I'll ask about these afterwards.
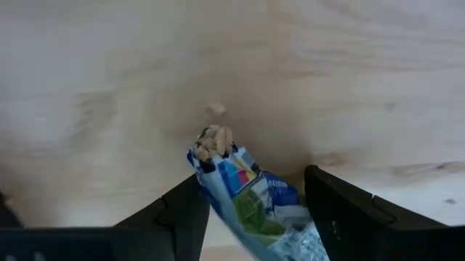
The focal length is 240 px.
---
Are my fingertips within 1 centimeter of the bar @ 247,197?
No.

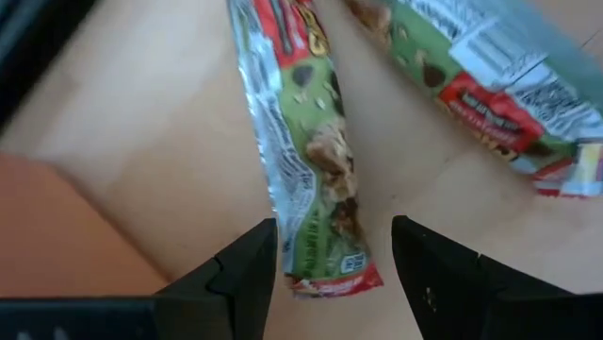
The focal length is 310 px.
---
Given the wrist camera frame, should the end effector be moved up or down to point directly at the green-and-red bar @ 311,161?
up

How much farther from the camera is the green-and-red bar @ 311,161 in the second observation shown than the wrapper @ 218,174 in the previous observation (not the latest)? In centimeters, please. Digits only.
2.3

